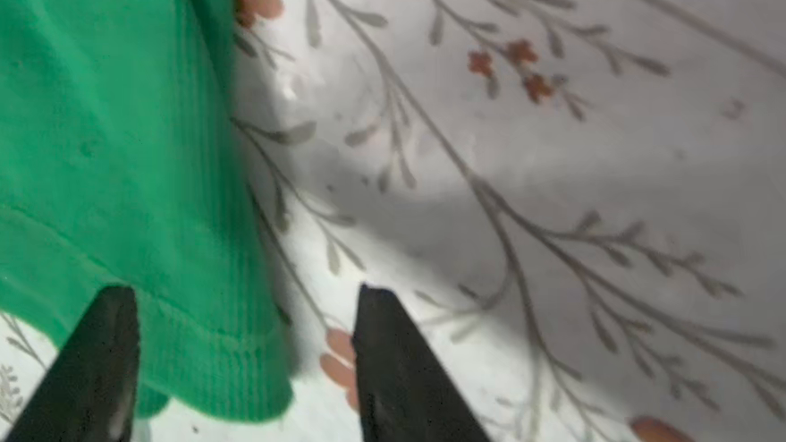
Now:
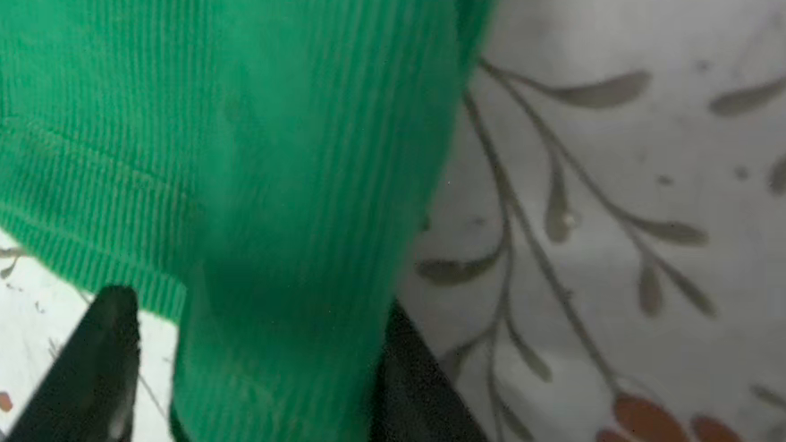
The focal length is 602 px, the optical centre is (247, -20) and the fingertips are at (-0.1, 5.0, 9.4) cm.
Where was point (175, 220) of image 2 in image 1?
[39, 246]
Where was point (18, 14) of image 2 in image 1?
out of view
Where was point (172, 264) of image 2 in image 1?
[44, 280]
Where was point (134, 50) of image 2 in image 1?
[4, 121]
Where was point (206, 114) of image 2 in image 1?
[60, 161]
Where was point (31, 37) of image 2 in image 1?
out of view
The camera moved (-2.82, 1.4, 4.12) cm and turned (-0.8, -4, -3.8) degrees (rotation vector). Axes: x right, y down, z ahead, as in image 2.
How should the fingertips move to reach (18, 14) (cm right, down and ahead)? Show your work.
In image 1: out of view, so can't triangulate
Depth by eye ≈ 11.7 cm
Right of the camera = (x - centre x) * depth / focal length = (18 - 247) * 11.7 / 602 = -4.5 cm
Down from the camera = (y - centre y) * depth / focal length = (14 - (-20)) * 11.7 / 602 = 0.7 cm
Offset = (right, down, depth) - fingertips = (-4.5, 0.7, 11.7) - (-0.1, 5.0, 9.4) = (-4.4, -4.3, 2.3) cm
Between the fingers? no
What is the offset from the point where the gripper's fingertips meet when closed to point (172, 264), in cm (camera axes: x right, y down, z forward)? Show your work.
In image 1: (44, 280)
Lens distortion: small
With the camera's turn undone = (44, 280) rotated by (0.8, 4, 3.8) degrees = (73, 251)
Shift in x = 73 - 172 = -99 px
Pixels from centre = 73 - 247 = -174 px
Depth = (focal length * move right - pixels from centre * move ahead) / shift = (602 * (-2.82) - (-174) * 4.12) / (-99) = (-1697.64 - (-716.88)) / (-99) = -980.76 / (-99) = 9.9 cm
Right of the camera ≈ -1.2 cm
Down from the camera ≈ 4.4 cm
Offset = (right, down, depth) - fingertips = (-1.2, 4.4, 9.9) - (-0.1, 5.0, 9.4) = (-1.1, -0.6, 0.5) cm
Between the fingers? maybe
